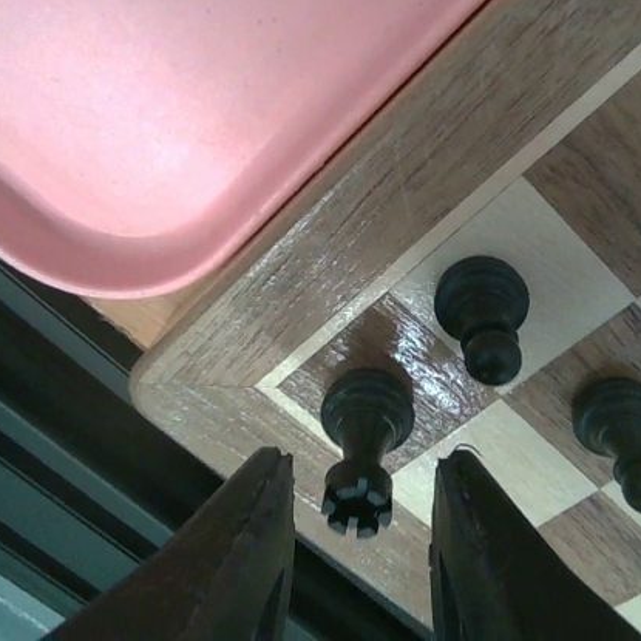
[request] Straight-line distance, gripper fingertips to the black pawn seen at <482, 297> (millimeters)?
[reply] ~34 mm
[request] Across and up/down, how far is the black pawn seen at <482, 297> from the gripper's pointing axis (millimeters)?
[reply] 18 mm to the right, then 26 mm up
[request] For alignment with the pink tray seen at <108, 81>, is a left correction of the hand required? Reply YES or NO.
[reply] YES
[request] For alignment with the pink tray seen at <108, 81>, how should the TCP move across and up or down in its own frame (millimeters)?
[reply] 51 mm to the left, then 54 mm up
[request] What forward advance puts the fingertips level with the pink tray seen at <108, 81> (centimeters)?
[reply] ~4.9 cm
